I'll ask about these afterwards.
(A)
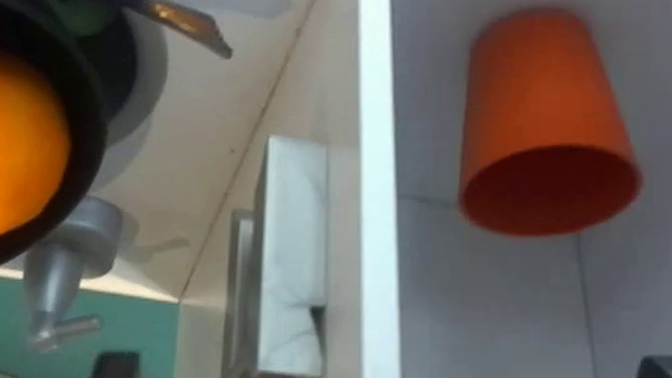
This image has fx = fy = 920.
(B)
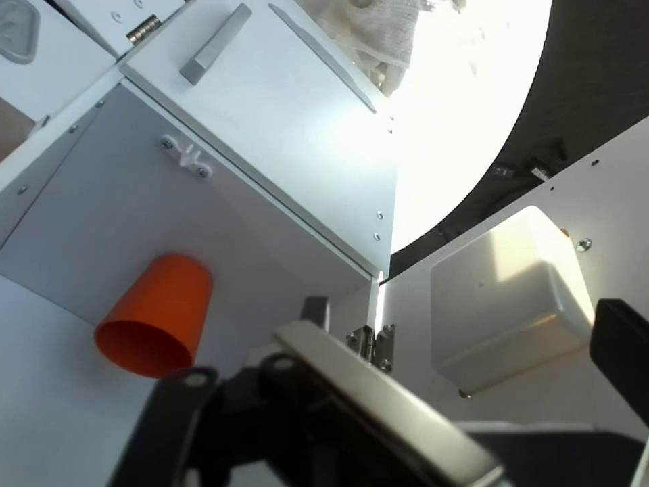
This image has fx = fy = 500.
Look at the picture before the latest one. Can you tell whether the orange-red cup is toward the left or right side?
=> right
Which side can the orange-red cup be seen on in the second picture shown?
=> left
